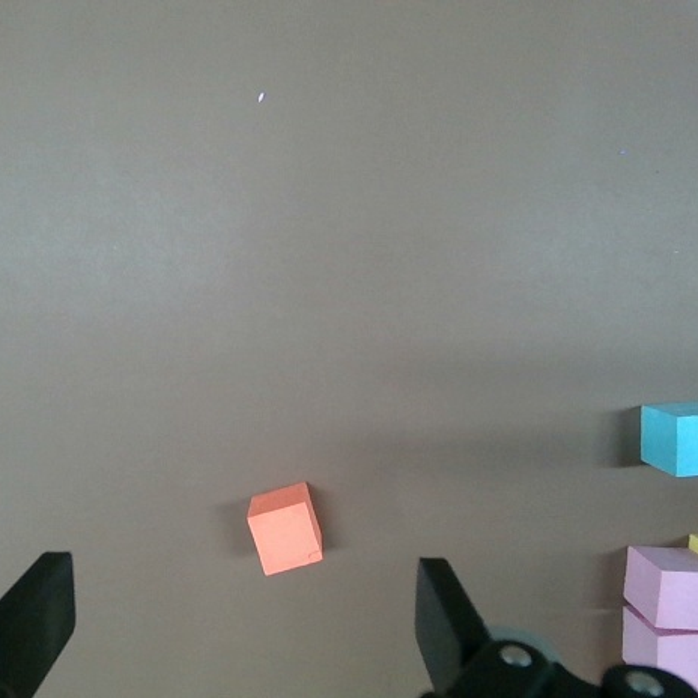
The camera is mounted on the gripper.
(1) Any idea how wide the red block @ 283,522 is, in millimetres? Roughly is fine.
Solution: Approximately 63 mm.
(2) How much distance separates the camera from the blue block @ 694,437, in millimetres? Roughly is fine.
Solution: Approximately 540 mm.
(3) Please report the distance between the lens and the red block @ 283,522. Report lengths in millimetres. Roughly is fine.
Solution: Approximately 562 mm.
(4) Please compute the straight-line distance between the blue block @ 694,437 and the red block @ 283,522. Report lengths in millimetres. Roughly is fine.
Solution: Approximately 394 mm.
